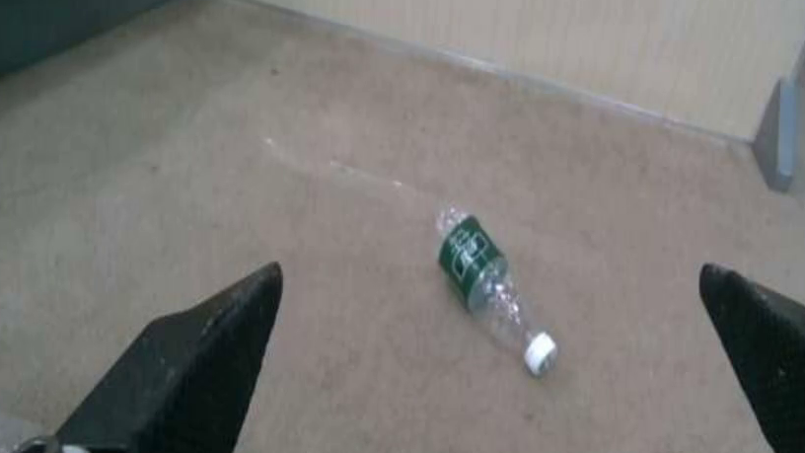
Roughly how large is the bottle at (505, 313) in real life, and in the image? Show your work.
Real size ≈ 23.6 cm
Endpoints: (441, 210), (543, 374)
Size in the image = √((543 - 441)² + (374 - 210)²) = 193 px
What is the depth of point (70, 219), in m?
0.536
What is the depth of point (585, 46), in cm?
99.1
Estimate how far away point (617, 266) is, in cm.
63.1
